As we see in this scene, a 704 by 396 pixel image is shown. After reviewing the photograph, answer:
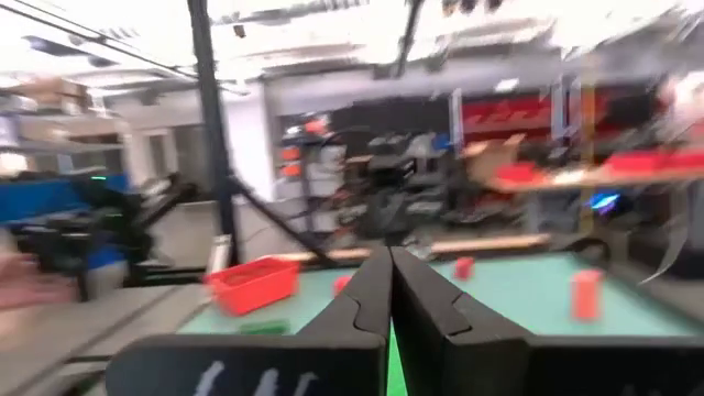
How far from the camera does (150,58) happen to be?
405.6 centimetres

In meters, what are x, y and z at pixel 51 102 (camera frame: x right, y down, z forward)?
(-2.885, -0.924, 3.346)

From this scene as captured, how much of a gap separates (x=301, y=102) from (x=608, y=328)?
448.8 centimetres

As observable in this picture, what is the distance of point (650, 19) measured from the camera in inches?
149.64

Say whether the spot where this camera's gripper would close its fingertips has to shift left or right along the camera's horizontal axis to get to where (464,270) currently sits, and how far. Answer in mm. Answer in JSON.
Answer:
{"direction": "right", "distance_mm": 192}

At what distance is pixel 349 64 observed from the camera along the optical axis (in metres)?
4.476

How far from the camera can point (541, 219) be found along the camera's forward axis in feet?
11.485

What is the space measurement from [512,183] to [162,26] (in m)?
3.665

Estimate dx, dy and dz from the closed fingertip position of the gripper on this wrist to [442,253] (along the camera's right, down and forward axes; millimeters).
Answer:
(185, 100, 670)

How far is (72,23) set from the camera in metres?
3.359

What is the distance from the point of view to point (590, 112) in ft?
11.601

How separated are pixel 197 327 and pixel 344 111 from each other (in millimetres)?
4096

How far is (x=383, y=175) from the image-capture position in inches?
24.77

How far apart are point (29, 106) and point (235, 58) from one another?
221.0 centimetres

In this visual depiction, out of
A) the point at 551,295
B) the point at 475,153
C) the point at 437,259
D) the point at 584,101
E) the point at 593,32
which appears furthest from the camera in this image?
the point at 593,32

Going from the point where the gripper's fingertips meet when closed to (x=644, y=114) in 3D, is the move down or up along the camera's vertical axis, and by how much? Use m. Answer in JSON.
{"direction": "up", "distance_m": 0.804}

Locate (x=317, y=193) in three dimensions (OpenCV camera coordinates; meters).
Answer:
(-0.277, -0.051, 2.725)

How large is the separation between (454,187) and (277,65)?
2751 millimetres

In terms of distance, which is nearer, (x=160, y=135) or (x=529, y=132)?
(x=529, y=132)

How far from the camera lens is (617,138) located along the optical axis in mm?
3331

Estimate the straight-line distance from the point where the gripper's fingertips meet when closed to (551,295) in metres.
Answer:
0.562

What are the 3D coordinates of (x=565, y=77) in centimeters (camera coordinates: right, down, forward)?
(242.1, -139.2, 400.7)

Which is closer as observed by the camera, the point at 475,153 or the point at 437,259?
the point at 437,259

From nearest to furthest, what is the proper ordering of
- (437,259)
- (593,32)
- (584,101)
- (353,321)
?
(353,321)
(437,259)
(584,101)
(593,32)

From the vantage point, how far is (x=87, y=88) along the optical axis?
369.4 cm

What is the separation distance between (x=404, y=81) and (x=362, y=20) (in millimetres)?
859

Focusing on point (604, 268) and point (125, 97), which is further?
point (125, 97)
